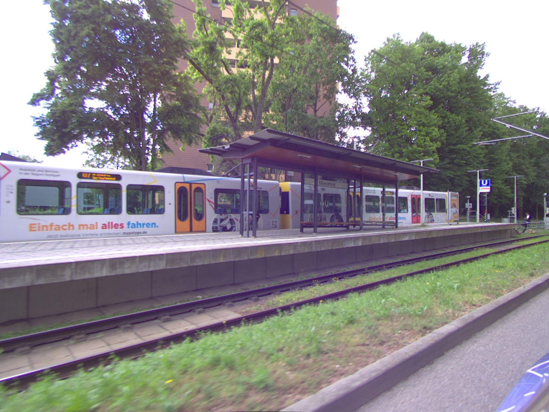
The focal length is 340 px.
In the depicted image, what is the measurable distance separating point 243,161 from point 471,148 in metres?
32.9

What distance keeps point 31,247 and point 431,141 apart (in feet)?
112

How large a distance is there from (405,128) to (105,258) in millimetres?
33677

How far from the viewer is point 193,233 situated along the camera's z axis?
13528mm

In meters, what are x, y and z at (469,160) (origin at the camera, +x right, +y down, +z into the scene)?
(21.24, -4.81, 37.67)

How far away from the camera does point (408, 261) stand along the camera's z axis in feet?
44.5

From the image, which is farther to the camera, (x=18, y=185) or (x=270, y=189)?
(x=270, y=189)

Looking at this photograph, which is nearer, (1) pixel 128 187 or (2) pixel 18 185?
(2) pixel 18 185

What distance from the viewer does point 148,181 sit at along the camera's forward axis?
1341cm

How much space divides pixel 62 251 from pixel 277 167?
816 cm

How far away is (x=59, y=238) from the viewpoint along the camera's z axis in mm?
11274

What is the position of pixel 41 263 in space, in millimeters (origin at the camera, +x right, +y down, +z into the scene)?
(-4105, 980, 5892)

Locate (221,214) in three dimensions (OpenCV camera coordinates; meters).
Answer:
(-2.42, 0.36, 15.53)

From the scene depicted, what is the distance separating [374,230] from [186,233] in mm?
8597

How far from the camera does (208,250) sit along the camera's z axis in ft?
27.0

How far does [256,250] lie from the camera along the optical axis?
9228 millimetres

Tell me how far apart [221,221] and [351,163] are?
6274mm

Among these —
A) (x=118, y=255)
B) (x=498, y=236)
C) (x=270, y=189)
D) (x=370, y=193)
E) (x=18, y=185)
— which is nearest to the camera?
(x=118, y=255)

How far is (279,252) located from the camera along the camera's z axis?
9838mm

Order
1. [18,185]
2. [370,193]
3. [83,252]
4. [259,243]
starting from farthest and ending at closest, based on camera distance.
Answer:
[370,193] → [18,185] → [259,243] → [83,252]

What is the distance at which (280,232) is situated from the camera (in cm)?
1441

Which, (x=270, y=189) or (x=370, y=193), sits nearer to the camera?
(x=270, y=189)

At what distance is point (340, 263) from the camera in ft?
42.3
